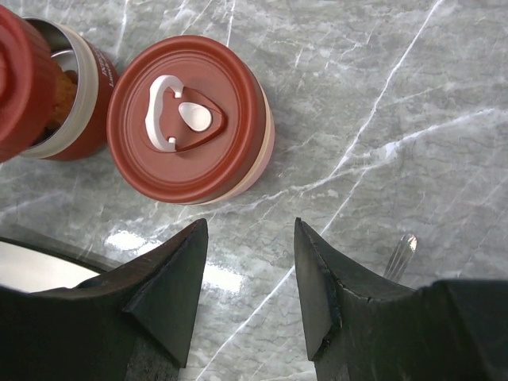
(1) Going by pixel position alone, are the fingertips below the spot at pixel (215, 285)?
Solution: No.
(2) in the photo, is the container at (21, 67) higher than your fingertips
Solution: Yes.
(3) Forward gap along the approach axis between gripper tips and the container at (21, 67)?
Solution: Looking down the gripper's axis, the fingertips are behind the container at (21, 67) by 106 millimetres.
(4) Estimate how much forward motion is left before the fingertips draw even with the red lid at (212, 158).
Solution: Ignoring sideways offset, the red lid at (212, 158) is ahead of the fingertips along the gripper's axis by 66 millimetres.
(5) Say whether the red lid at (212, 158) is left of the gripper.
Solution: yes
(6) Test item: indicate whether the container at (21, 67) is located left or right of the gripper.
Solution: For alignment with the container at (21, 67), the direction of travel is left.
